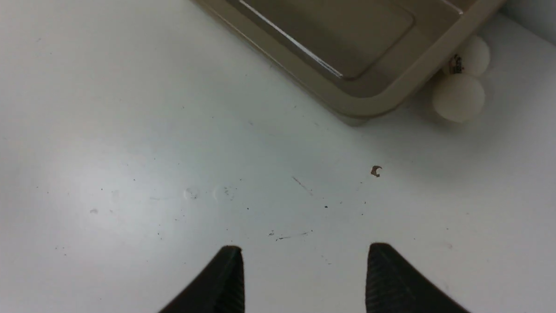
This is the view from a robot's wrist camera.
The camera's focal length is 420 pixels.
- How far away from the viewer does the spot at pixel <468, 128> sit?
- around 35.6 centimeters
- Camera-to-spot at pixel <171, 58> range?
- around 41.5 centimeters
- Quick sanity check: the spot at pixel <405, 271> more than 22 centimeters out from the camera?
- no
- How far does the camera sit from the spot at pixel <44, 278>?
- around 34.1 centimeters
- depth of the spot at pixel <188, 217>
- around 34.8 centimeters
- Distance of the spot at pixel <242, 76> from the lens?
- around 40.0 centimeters
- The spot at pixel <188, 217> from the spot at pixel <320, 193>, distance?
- around 11.1 centimeters
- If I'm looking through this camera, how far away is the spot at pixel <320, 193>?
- around 34.5 centimeters
